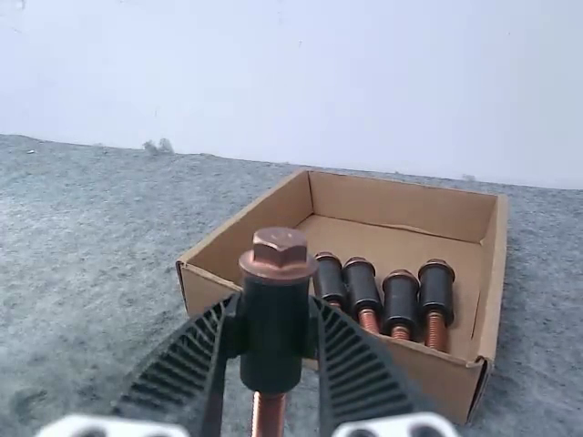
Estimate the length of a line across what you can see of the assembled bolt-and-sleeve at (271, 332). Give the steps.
Physical span ≈ 1.7 cm
Edge pixels: (245, 332), (306, 332)
Span in the image = 306 - 245 = 61 px
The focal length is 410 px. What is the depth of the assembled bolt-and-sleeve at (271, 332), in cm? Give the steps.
Depth = focal length · physical span / span in the image = 410 · 1.7 / 61 = 11.4 cm
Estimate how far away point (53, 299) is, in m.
0.262
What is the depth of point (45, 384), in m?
0.201
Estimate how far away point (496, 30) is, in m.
0.339
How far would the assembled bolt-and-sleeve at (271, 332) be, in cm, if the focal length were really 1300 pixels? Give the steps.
Depth = focal length · physical span / span in the image = 1300 · 1.7 / 61 = 36.2 cm
